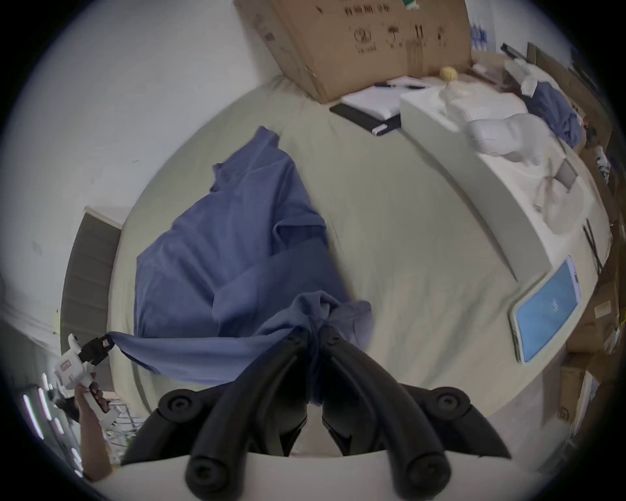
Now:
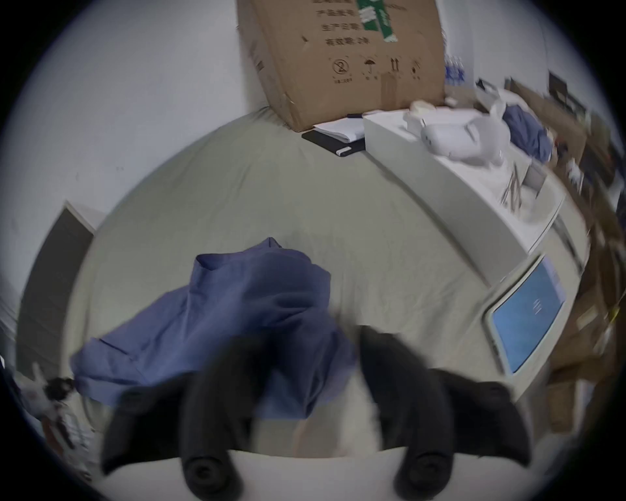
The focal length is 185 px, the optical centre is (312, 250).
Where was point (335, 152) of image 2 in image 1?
[370, 130]
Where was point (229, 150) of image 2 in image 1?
[252, 130]
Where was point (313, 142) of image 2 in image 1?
[344, 117]
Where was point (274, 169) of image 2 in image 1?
[309, 151]
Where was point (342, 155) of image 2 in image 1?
[378, 135]
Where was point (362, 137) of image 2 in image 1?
[397, 114]
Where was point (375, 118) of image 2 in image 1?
[411, 98]
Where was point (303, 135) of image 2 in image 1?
[331, 109]
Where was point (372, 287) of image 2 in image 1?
[417, 280]
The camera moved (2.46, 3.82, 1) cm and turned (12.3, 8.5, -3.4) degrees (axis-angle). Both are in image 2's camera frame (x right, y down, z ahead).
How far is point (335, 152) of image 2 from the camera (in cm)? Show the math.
Same point in image 1: (370, 130)
Lens distortion: too large to triangulate
Estimated depth ≈ 28.9 cm
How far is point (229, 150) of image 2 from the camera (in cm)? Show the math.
Same point in image 1: (252, 130)
Lens distortion: too large to triangulate
Estimated depth ≈ 43.7 cm
